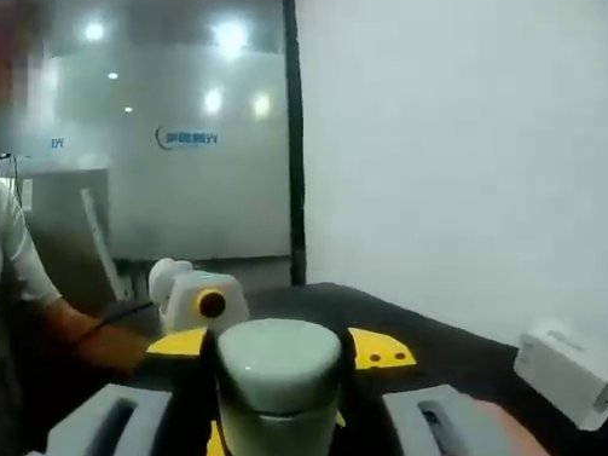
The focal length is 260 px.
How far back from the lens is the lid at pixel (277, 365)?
The lid at pixel (277, 365) sits 83 millimeters from the camera.
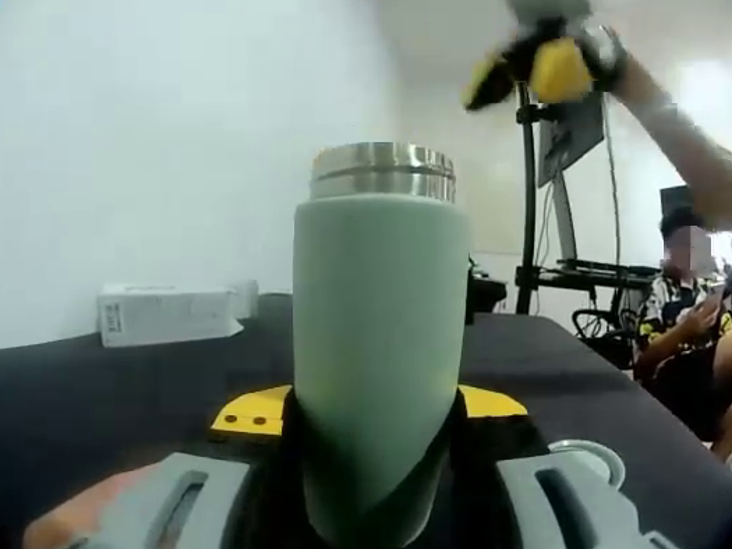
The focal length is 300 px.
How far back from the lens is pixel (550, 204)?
Pixel (550, 204) sits 2045 millimeters from the camera.
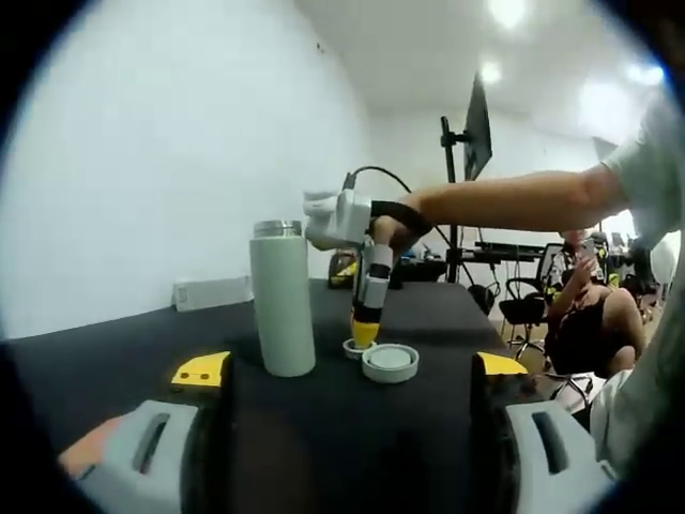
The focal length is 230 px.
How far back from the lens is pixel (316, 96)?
Pixel (316, 96) sits 1145 millimeters from the camera.
